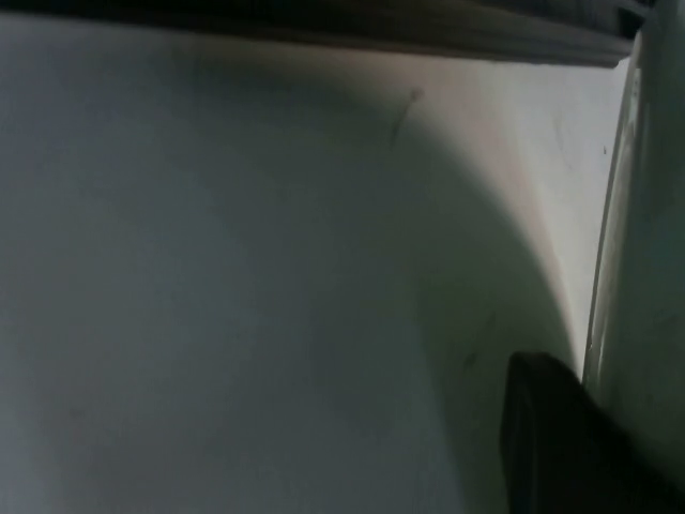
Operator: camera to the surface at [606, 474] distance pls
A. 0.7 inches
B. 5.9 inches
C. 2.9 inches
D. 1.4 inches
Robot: C
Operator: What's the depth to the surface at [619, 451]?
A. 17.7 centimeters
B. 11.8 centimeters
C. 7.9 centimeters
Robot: C
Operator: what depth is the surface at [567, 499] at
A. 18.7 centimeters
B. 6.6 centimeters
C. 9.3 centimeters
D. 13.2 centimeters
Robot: B
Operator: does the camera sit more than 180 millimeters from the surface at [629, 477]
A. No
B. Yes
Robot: A
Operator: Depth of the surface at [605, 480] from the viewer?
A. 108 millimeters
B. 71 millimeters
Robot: B
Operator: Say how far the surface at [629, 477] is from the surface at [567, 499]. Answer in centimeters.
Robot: 1.1 centimeters
